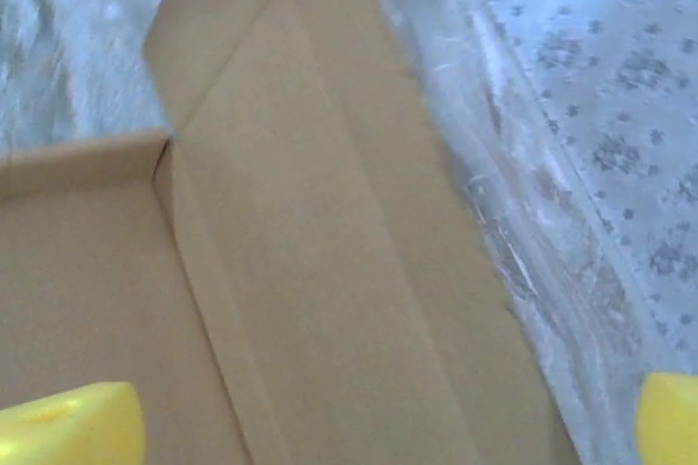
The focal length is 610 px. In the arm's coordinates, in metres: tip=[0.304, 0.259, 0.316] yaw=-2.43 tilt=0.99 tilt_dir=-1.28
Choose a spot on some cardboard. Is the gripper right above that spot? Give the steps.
Cardboard: pixel (279, 268)
Where the gripper would land: (96, 445)
Gap right in the picture ≈ 0.049 m
Gap up in the picture ≈ 0.072 m
Picture right, in the arm's axes = (cos(yaw), sin(yaw)) = (cos(-2.43), sin(-2.43)) = (-0.757, -0.653)
Picture up, in the arm's axes = (-sin(yaw), cos(yaw)) = (0.653, -0.757)
Move = gap right · picture right + gap up · picture up = 0.049 · (-0.757, -0.653) + 0.072 · (0.653, -0.757) = (0.010, -0.087) m
Goal = tip + move = (0.304, 0.259) + (0.010, -0.087) = (0.314, 0.172) m
Length of the move = √(0.010² + (-0.087)²) = 0.088 m
Lined up (within 0.02 m)? 0.088 ≥ 0.02, so no
